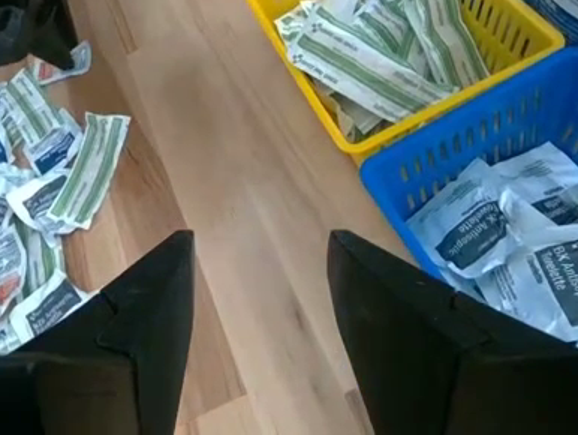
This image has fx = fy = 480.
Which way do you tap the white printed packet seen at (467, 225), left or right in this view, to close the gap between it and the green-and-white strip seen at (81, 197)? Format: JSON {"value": "left"}
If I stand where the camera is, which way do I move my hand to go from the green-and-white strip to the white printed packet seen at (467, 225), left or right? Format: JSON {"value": "right"}
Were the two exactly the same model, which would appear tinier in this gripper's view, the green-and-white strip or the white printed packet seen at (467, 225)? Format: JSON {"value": "the green-and-white strip"}
